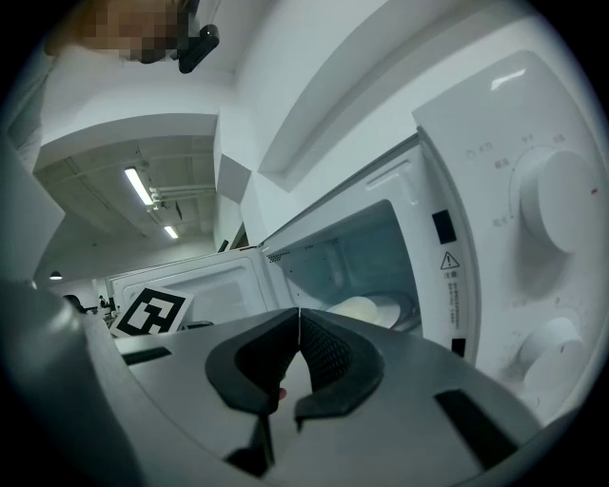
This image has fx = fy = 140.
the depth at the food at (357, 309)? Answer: 21.4cm
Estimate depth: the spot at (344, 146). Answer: 47.5cm
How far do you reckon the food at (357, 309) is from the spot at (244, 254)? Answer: 25.1cm
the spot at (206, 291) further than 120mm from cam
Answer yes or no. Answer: yes
